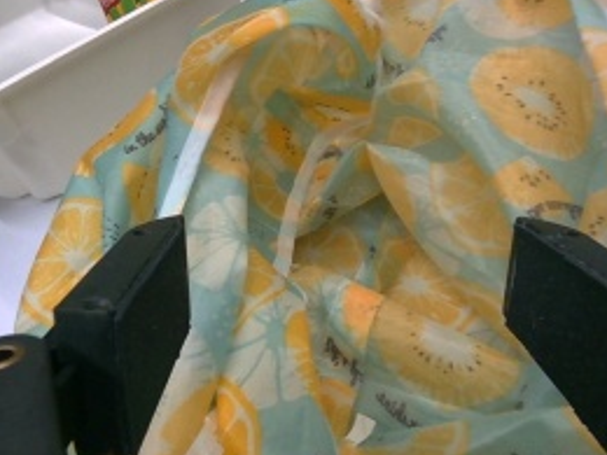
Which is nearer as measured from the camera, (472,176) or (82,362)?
(82,362)

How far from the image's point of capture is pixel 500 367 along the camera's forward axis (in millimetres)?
156

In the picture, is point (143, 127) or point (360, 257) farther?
point (360, 257)

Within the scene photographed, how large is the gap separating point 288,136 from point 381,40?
54 millimetres

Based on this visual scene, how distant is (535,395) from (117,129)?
6.59 inches

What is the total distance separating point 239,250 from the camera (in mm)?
154

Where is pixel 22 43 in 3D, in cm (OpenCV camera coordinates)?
(-24.6, -16.2, 43.7)

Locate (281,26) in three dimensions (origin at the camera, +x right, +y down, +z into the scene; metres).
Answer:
(-0.007, -0.066, 0.166)

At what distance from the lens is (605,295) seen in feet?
0.241

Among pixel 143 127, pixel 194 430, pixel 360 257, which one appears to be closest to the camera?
pixel 194 430

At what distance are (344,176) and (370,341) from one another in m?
0.068

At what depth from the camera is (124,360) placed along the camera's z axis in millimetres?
69

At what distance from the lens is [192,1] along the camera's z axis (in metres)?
0.277

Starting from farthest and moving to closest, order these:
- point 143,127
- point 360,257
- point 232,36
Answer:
point 360,257
point 143,127
point 232,36

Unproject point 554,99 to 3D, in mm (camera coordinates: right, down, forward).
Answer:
(92, -47, 185)

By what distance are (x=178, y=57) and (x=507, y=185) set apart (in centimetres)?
20.5

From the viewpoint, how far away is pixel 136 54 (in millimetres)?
266

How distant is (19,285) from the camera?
248 millimetres

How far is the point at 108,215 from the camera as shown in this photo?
172 millimetres

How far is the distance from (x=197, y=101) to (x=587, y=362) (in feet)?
0.467

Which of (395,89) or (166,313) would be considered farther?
(395,89)

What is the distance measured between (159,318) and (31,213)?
0.239m

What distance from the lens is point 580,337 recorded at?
8.0 cm
